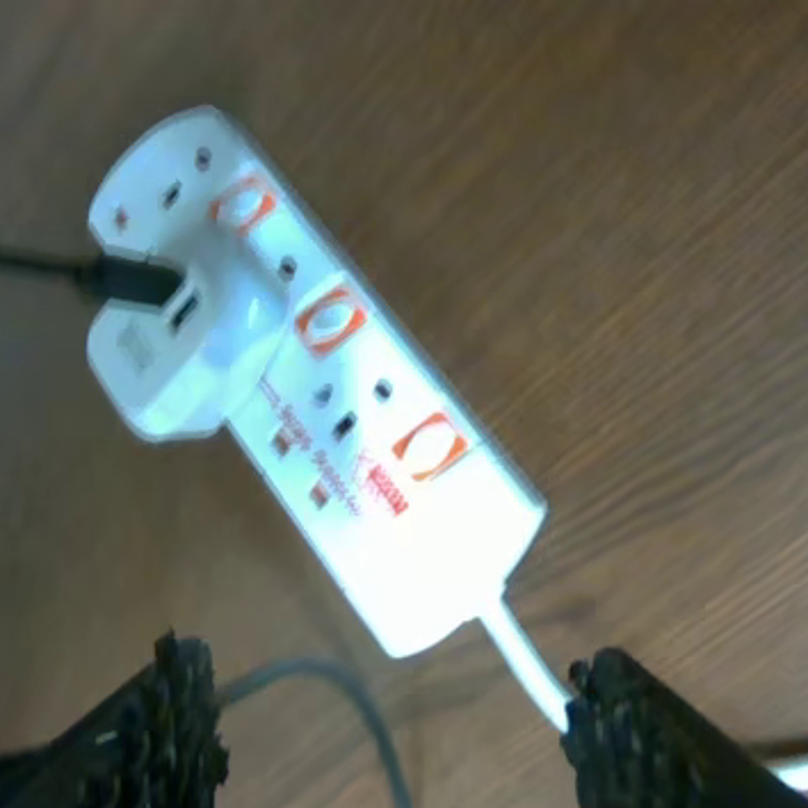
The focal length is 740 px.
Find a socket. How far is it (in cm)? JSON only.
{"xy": [405, 494], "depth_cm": 23.6}
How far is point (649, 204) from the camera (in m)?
0.233
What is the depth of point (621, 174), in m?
0.236
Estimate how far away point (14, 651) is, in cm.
33.3
